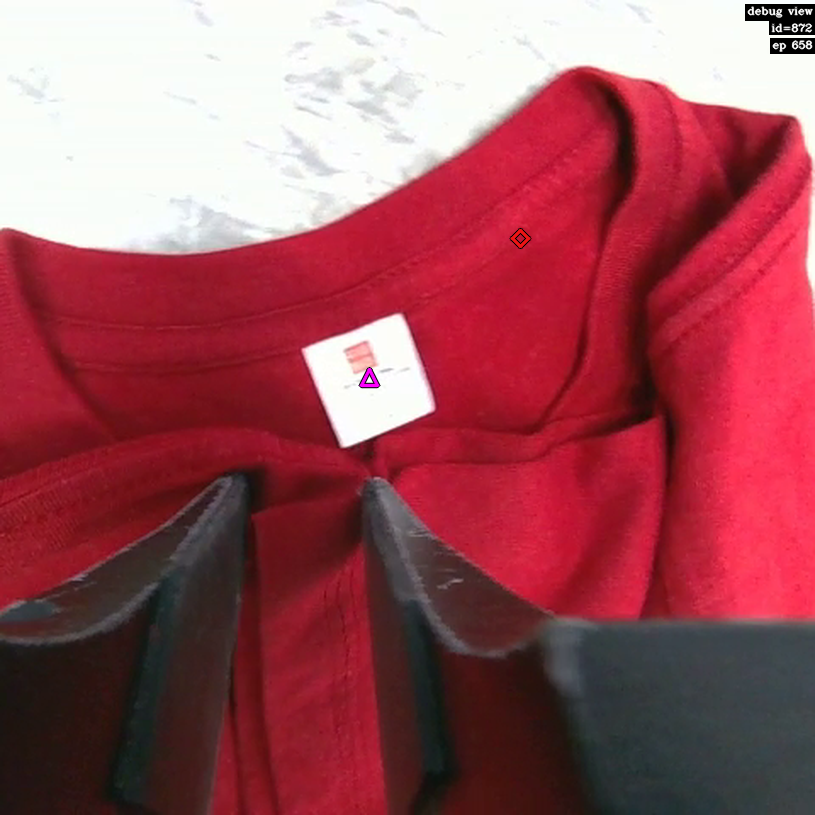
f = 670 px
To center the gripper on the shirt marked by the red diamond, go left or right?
right
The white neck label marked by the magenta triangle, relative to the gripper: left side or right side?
right
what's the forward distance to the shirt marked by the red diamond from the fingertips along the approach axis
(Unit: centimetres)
5.8
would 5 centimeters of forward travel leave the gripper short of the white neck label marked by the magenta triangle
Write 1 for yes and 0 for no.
0
